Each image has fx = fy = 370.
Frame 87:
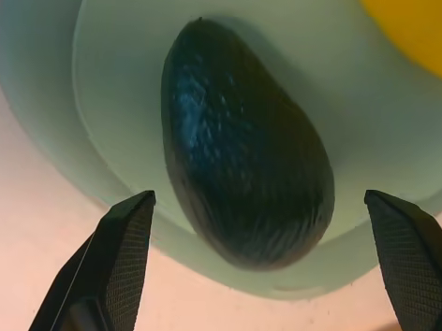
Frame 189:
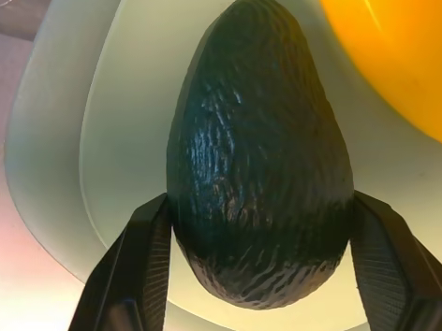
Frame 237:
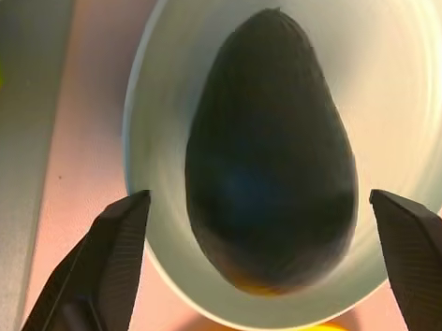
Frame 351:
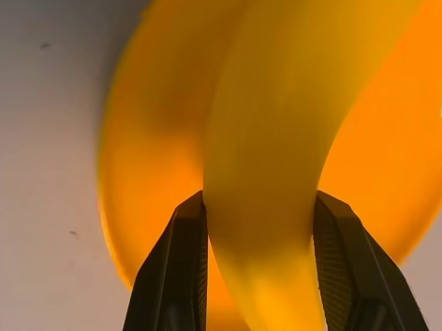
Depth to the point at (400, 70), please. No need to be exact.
It's roughly 0.18 m from the lens.
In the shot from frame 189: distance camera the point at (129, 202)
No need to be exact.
0.16 m or so.
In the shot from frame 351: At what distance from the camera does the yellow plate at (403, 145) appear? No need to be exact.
About 0.20 m from the camera.
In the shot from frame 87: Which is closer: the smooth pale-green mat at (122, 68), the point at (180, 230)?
The smooth pale-green mat at (122, 68) is in front.
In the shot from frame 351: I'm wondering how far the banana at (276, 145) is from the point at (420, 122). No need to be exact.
The distance is about 0.14 m.
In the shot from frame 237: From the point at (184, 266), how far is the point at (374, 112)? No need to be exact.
It's about 0.12 m.
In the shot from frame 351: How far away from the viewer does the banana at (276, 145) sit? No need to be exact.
Somewhere near 0.10 m.
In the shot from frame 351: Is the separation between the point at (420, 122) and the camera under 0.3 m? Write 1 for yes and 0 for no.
1
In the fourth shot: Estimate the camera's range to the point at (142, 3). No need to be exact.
Somewhere near 0.12 m.
